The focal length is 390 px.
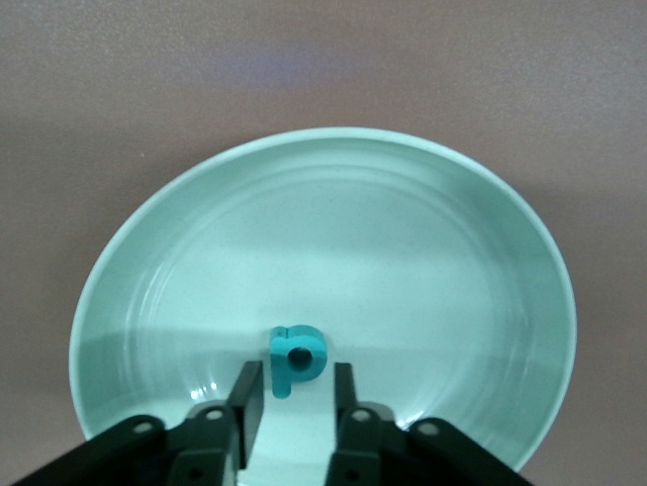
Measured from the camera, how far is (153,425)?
0.111 meters

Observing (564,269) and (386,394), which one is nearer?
(564,269)

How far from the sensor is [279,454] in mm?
189

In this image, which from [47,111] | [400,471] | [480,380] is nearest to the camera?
[400,471]

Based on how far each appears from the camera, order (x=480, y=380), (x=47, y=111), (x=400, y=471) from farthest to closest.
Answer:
(x=480, y=380) → (x=47, y=111) → (x=400, y=471)

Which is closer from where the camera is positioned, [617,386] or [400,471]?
[400,471]

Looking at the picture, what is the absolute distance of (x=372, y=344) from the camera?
175 mm

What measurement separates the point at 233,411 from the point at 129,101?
0.113m

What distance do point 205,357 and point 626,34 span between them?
8.31 inches

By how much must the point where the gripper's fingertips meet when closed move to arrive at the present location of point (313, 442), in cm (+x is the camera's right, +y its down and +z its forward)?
(0.5, 3.6, 2.5)

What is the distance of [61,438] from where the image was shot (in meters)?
0.181

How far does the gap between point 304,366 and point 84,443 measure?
0.277 feet

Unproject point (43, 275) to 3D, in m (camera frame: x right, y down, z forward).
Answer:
(-0.114, 0.013, 0.157)

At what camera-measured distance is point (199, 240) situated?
14.9 cm

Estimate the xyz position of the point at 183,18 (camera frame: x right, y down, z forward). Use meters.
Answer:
(-0.049, -0.078, 0.134)

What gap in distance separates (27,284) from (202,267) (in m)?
0.073

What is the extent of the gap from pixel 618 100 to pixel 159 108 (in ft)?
0.587

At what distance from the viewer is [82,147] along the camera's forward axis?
14.4 cm

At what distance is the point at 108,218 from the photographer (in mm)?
152

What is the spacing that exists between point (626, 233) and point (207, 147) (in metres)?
0.185

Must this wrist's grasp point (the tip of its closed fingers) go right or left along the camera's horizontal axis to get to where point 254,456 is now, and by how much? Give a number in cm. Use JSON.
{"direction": "left", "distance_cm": 2.4}

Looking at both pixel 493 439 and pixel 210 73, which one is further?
pixel 493 439

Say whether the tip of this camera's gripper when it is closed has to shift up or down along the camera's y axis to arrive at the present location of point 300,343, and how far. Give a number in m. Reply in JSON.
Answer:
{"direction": "up", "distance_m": 0.019}

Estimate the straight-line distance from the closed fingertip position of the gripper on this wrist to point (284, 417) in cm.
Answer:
2.9

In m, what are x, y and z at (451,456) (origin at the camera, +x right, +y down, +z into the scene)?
(0.032, 0.053, 0.098)

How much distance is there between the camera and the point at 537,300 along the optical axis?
16.0 centimetres

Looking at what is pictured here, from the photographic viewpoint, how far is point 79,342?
13.7cm
